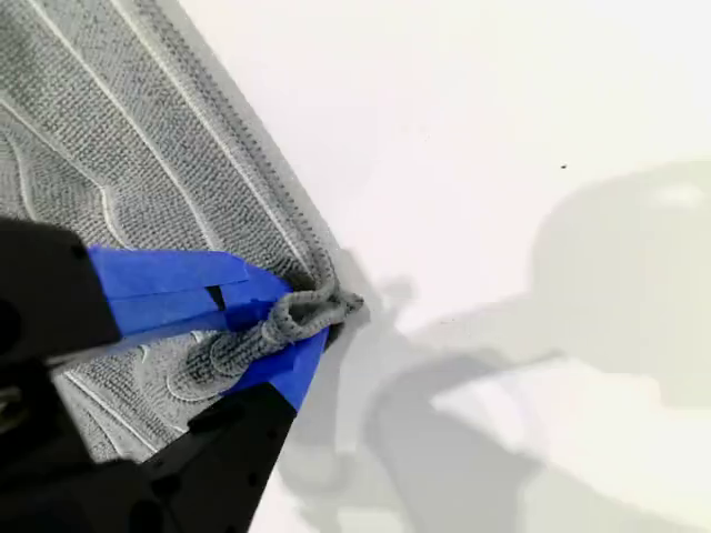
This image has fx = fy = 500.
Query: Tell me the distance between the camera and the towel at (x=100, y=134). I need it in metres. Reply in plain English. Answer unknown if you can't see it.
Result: The camera is 0.152 m from the towel at (x=100, y=134).
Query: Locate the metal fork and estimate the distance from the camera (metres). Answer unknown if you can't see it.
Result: unknown
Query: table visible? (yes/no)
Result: Yes
